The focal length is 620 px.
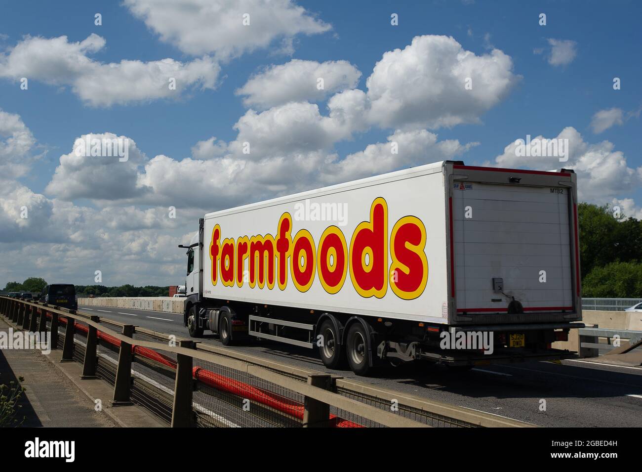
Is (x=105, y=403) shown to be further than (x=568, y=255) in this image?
No

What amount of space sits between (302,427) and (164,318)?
112 feet

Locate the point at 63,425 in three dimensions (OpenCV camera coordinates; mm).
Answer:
(-3003, 2211, 7223)

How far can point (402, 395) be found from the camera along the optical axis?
347cm

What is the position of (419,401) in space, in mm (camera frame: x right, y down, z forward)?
(519, 876, 3281)

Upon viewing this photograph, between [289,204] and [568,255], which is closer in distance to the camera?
[568,255]

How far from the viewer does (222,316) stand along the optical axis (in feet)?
61.2

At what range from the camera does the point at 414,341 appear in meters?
10.8

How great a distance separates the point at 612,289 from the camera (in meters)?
61.2

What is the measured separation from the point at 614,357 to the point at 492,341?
6.48 metres

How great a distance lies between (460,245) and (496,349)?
6.13 ft

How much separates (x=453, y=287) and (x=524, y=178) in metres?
2.42

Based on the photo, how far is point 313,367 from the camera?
13.3 metres

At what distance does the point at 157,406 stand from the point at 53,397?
305 cm

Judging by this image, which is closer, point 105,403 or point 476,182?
point 105,403

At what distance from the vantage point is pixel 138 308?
5825 centimetres

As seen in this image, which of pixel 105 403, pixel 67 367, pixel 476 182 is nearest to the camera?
pixel 105 403

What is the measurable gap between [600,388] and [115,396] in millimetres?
8186

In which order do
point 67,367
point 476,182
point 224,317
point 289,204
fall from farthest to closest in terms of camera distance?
point 224,317
point 289,204
point 67,367
point 476,182

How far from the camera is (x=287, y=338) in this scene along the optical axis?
15242 millimetres

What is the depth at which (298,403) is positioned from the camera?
4.41 meters

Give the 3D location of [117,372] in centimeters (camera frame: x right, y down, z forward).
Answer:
(-267, 179, 814)

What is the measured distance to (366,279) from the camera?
11680mm
